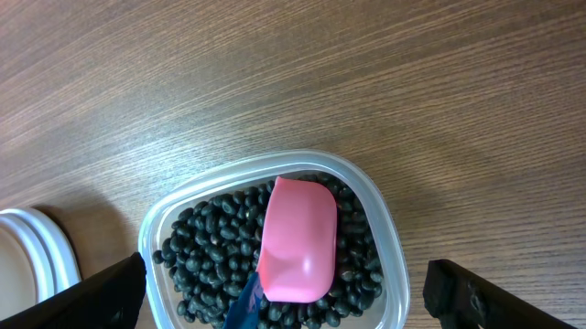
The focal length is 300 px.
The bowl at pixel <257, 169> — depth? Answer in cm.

16.9

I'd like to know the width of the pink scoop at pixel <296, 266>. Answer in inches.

1.6

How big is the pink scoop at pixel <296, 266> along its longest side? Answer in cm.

6.7

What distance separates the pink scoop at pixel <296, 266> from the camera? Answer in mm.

156

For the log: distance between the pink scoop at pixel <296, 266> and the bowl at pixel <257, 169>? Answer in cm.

5.7

